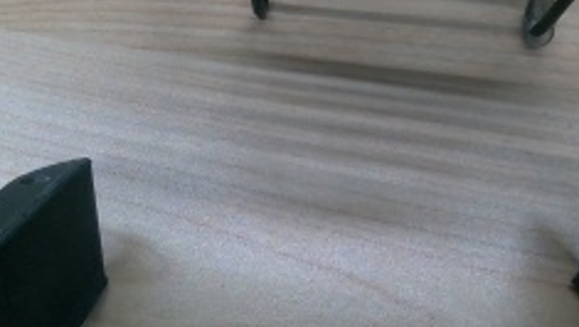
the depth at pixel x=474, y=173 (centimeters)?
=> 10.7 cm
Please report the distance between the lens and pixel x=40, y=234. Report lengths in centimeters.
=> 7.1 cm
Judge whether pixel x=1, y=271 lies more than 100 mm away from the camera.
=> no
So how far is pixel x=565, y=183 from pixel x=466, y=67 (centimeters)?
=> 3.2 cm
